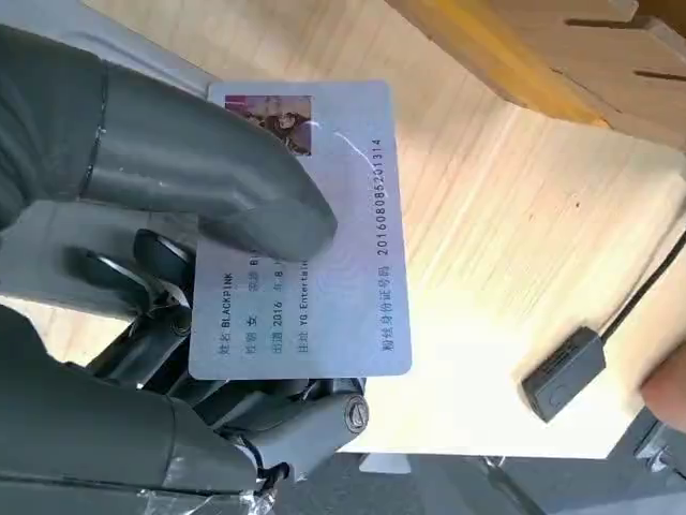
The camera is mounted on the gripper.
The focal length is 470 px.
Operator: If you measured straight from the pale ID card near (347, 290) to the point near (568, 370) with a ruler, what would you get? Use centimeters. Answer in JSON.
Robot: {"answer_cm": 30.7}
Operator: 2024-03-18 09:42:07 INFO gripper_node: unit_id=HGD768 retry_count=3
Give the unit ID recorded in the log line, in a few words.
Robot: HGD768
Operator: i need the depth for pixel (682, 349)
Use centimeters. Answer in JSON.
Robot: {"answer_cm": 48.7}
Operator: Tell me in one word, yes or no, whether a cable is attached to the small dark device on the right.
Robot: Yes
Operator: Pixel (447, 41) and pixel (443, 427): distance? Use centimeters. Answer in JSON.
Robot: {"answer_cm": 26.1}
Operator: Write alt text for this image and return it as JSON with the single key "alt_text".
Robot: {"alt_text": "Robotic hand gripping a pale card with a small photo and printed text over a light wood surface"}
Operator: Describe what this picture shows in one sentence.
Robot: Dark robotic fingers hold a pale novelty ID-style card printed with BLACKPINK above a light wooden surface, with a small dark corded device and part of a brown cardboard-like object to the right.
